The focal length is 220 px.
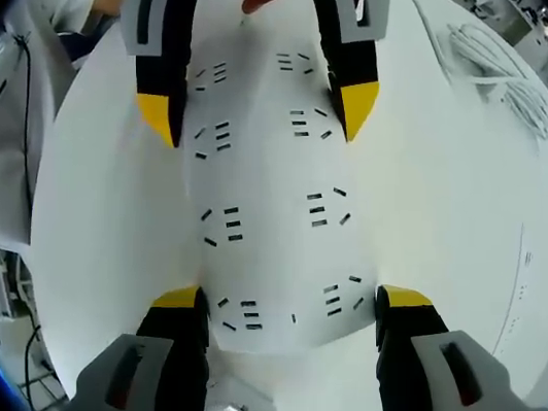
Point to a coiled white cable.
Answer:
(499, 64)

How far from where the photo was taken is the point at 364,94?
96mm

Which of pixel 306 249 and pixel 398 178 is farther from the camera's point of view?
pixel 398 178

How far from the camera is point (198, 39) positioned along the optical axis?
151mm

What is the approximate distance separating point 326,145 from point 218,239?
7.5 cm

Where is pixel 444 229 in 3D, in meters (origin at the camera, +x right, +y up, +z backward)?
(0.129, -0.020, -0.127)

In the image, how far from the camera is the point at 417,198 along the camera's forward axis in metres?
0.131

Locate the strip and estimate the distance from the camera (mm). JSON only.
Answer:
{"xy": [272, 208], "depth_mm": 105}

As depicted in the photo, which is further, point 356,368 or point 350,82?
point 356,368

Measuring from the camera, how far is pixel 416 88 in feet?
0.460

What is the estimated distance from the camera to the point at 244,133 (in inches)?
4.38

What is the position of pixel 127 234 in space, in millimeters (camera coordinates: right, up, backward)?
(-110, -22, -135)

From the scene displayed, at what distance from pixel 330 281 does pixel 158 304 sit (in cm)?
8.4

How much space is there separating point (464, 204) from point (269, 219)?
0.160 meters

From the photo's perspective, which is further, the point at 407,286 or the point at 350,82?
the point at 407,286

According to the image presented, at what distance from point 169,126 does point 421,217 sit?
0.175 m

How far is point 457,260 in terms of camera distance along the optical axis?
12.4 centimetres

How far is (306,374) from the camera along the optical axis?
0.120 meters

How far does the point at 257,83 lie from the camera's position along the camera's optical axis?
0.114m
